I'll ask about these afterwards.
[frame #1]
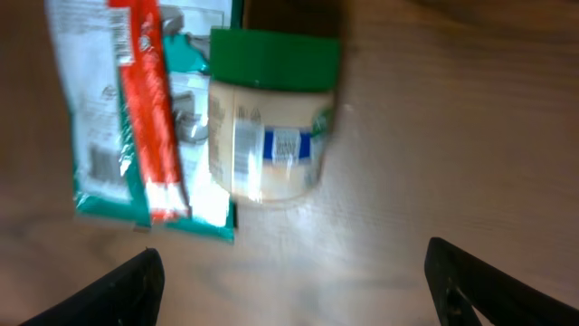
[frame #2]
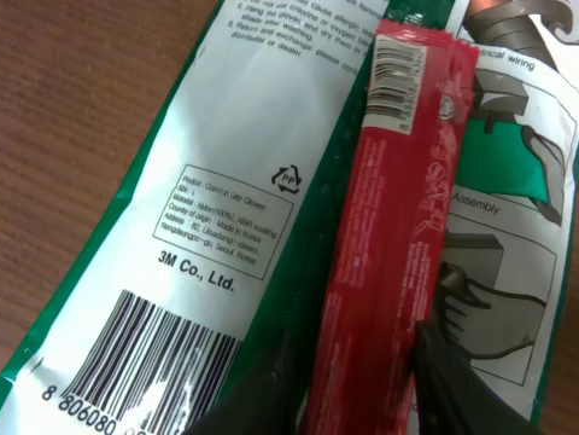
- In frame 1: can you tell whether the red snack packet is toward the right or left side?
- left
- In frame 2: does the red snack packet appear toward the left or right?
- right
